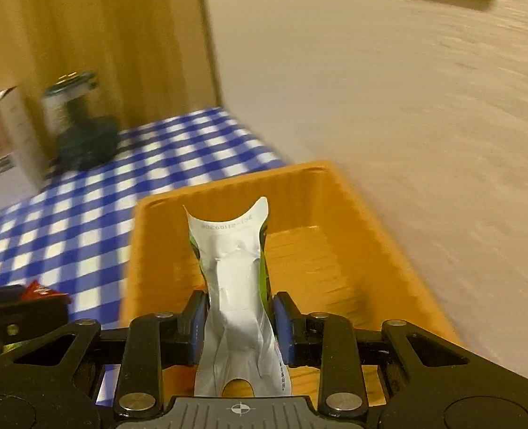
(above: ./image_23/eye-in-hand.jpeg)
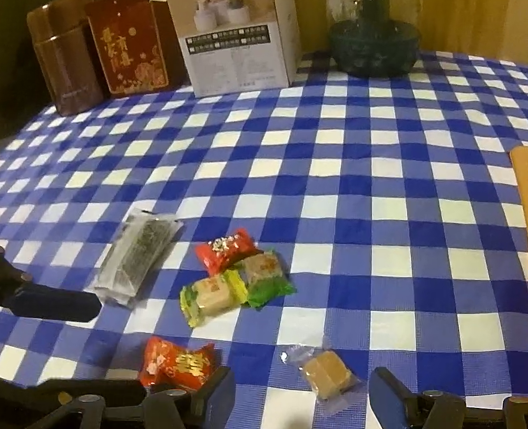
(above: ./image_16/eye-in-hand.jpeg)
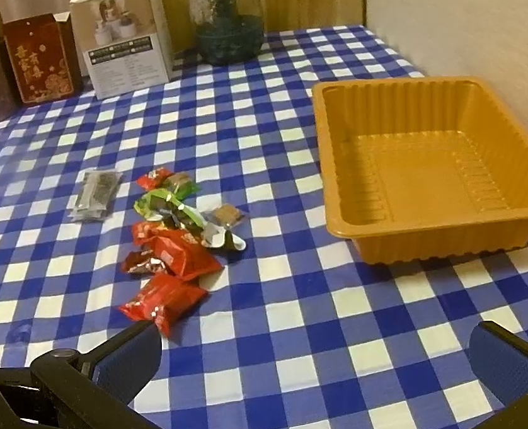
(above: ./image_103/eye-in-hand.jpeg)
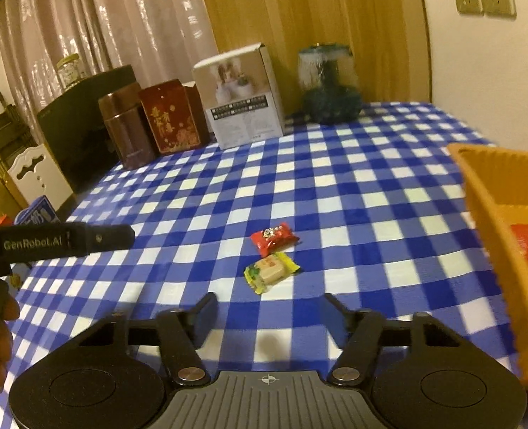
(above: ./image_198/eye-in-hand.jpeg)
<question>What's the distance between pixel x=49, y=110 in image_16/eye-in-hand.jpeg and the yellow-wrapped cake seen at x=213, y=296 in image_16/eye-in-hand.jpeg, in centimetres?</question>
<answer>57.8</answer>
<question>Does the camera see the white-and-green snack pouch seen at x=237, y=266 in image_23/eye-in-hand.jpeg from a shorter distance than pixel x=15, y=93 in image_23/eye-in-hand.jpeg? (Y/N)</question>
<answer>Y</answer>
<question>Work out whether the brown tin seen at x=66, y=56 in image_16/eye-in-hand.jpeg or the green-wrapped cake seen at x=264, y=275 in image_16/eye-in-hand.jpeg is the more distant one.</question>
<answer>brown tin</answer>
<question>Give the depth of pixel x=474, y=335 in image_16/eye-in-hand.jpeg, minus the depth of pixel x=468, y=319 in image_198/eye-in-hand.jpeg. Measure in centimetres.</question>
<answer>5.6</answer>
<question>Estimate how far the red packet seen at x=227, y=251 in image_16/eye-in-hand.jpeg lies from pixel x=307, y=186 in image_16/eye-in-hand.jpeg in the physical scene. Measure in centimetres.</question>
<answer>10.1</answer>
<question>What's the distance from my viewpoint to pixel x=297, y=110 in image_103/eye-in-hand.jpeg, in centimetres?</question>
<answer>64.2</answer>
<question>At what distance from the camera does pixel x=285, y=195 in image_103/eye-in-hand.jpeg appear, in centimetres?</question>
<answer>49.4</answer>
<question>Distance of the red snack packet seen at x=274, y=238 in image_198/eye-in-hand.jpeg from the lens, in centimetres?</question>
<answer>25.3</answer>
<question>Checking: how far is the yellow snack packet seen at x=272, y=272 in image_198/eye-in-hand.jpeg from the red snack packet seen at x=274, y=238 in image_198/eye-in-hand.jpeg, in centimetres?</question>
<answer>3.9</answer>
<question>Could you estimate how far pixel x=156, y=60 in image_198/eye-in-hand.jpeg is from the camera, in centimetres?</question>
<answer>123.2</answer>
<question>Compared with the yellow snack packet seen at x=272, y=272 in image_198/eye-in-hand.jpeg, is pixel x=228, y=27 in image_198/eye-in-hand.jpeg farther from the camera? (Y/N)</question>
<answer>Y</answer>
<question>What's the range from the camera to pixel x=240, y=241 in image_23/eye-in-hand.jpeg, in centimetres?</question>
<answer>15.7</answer>
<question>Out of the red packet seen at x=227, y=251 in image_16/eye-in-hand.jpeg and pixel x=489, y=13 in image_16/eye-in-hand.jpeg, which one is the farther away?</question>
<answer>pixel x=489, y=13 in image_16/eye-in-hand.jpeg</answer>
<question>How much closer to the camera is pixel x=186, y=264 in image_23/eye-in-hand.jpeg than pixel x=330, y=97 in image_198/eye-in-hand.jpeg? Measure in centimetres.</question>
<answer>10.2</answer>
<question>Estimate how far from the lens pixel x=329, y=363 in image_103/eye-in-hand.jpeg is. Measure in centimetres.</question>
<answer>33.1</answer>
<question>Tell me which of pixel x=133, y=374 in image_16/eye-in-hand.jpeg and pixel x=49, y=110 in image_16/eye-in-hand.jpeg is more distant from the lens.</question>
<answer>pixel x=49, y=110 in image_16/eye-in-hand.jpeg</answer>
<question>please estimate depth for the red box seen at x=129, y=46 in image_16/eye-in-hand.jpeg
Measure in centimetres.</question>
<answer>51.9</answer>
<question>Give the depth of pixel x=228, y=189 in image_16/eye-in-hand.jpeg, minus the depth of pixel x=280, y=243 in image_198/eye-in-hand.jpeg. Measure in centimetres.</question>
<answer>9.2</answer>
